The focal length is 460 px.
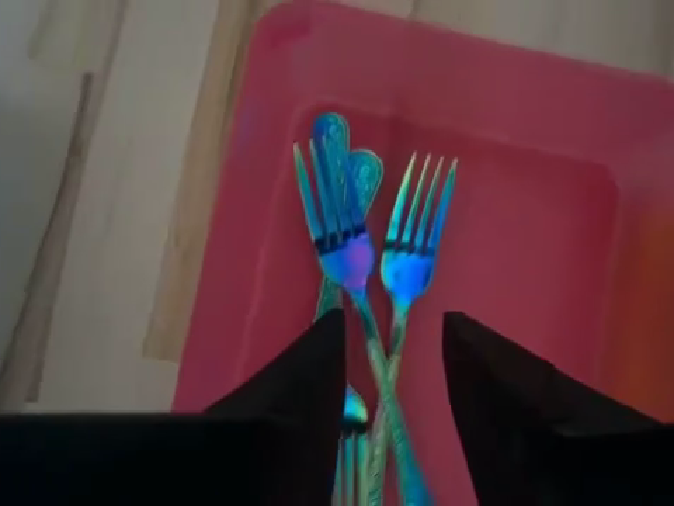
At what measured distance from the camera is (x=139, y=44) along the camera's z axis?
224 millimetres

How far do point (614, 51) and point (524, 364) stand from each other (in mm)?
227

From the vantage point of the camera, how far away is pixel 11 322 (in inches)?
8.44

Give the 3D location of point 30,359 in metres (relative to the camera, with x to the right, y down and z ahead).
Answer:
(-0.139, 0.048, 0.213)

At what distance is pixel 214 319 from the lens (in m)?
0.215

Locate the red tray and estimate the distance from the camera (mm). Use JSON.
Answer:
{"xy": [545, 211], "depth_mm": 222}

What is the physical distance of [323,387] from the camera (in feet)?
0.230

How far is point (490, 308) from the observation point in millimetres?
218

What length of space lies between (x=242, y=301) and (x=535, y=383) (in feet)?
0.540

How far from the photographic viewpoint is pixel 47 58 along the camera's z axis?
0.223 m

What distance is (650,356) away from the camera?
21.8 centimetres

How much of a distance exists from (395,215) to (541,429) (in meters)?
0.163

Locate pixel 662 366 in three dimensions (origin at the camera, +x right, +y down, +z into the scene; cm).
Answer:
(16.3, 5.7, 21.6)

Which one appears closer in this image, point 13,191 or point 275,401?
point 275,401

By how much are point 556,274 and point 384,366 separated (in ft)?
0.319

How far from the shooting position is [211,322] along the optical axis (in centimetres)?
21.4

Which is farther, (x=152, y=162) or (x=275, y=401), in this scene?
(x=152, y=162)
